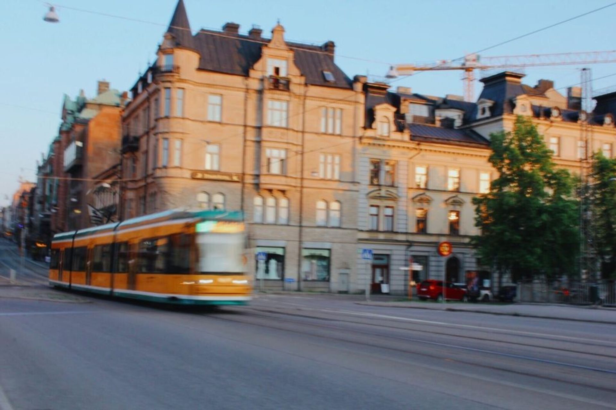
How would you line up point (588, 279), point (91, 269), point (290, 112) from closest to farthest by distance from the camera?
1. point (91, 269)
2. point (588, 279)
3. point (290, 112)

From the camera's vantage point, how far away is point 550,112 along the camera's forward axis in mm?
60344

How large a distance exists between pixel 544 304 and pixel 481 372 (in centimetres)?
3253

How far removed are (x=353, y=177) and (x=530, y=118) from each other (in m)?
13.3

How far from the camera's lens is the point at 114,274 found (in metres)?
30.2

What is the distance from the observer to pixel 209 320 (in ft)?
68.2

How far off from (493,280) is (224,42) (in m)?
27.4

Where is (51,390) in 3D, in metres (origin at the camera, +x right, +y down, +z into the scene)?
(-3.10, 2.25, 8.92)

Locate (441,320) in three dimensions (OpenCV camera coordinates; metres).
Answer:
(4.34, 3.76, 23.95)

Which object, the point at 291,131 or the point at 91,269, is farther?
the point at 291,131

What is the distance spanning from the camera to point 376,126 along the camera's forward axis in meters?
56.1

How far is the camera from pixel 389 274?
184 feet

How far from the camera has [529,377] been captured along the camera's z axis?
10.7 metres

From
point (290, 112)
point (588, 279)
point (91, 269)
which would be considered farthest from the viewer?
point (290, 112)

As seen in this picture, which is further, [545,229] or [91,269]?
[545,229]

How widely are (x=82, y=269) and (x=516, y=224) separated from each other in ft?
92.6

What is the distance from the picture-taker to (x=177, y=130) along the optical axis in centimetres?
4991

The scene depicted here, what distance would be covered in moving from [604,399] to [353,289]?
45.7 metres

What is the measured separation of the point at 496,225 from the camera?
1939 inches

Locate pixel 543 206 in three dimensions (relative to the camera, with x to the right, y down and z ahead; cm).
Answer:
(1538, 8, 4816)

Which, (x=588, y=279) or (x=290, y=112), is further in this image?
(x=290, y=112)

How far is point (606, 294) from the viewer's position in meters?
40.4

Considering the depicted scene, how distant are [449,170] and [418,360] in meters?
47.3
